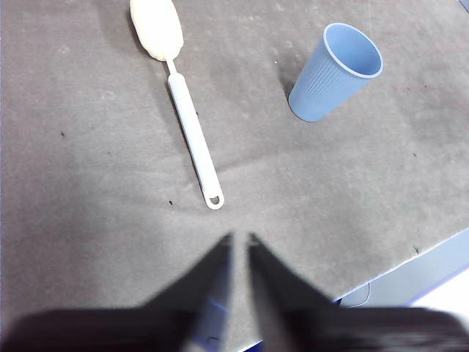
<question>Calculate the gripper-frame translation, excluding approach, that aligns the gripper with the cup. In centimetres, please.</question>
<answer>Right 10.2 cm, up 5.5 cm.</answer>
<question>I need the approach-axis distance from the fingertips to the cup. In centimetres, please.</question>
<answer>27.8 cm.</answer>
